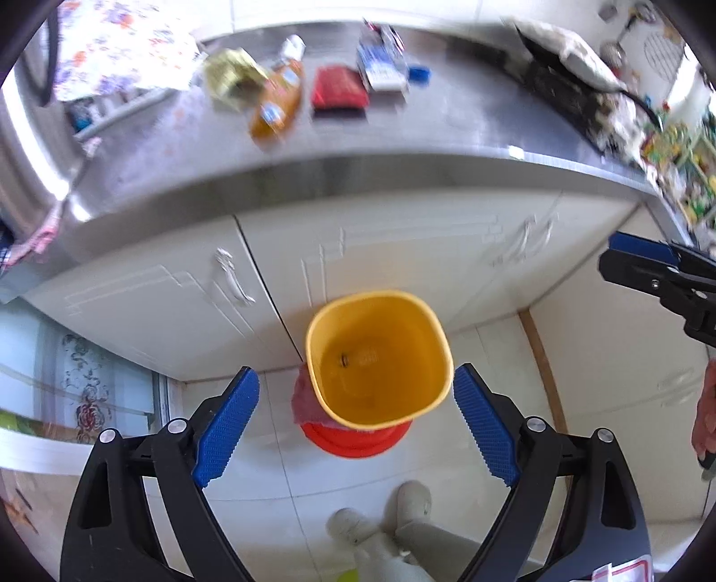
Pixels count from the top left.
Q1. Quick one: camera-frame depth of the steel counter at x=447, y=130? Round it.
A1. The depth of the steel counter at x=447, y=130 is 9 inches.

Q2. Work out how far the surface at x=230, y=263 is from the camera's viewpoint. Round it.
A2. The range from the camera to the surface at x=230, y=263 is 12 inches.

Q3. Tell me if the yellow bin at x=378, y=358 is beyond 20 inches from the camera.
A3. Yes.

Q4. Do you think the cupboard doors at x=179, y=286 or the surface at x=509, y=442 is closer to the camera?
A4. Out of the cupboard doors at x=179, y=286 and the surface at x=509, y=442, closest to the camera is the surface at x=509, y=442.

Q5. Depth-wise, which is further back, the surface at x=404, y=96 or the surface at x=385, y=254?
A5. Comparing the surface at x=404, y=96 with the surface at x=385, y=254, the object at greater depth is the surface at x=385, y=254.

